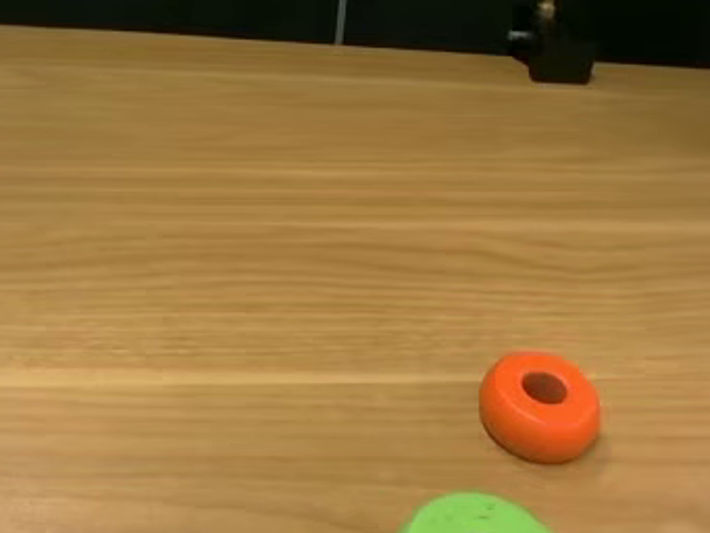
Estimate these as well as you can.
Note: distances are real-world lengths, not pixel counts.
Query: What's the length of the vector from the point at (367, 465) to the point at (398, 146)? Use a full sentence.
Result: The actual distance between the point at (367, 465) and the point at (398, 146) is close to 240mm.
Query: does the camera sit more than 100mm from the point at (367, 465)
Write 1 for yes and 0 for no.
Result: 1
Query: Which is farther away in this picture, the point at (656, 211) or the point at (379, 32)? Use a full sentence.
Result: In this photo, of the point at (656, 211) and the point at (379, 32), the more distant one is the point at (379, 32).
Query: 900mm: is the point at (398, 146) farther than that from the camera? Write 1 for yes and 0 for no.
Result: 0
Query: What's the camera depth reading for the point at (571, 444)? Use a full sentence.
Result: Seen from the camera, the point at (571, 444) lies at a depth of 294mm.
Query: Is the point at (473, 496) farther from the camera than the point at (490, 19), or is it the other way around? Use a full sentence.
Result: Seen from the camera, of the point at (473, 496) and the point at (490, 19) the further one is the point at (490, 19).
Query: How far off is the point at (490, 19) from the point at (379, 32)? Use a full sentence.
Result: Measured in 3D, the distance from the point at (379, 32) to the point at (490, 19) is 99mm.
